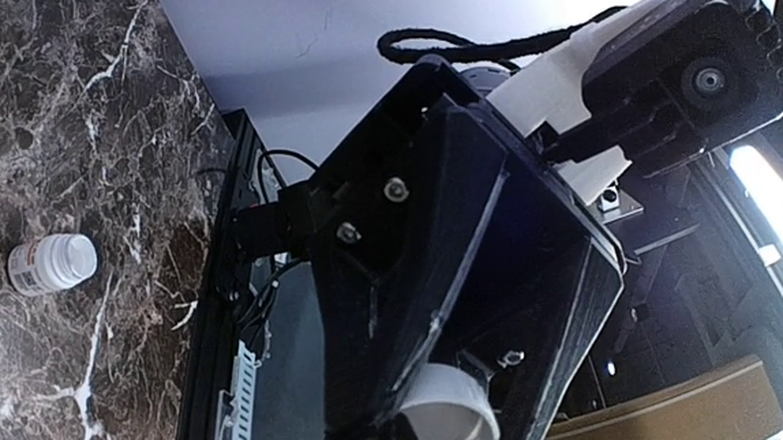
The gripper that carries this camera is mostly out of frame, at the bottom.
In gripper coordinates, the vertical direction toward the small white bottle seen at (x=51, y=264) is down.
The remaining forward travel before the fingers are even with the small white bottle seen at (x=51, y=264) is 4.7 inches.
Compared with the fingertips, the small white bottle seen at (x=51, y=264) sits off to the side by 6.8 inches left.
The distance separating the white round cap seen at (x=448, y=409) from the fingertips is 0.8 inches.
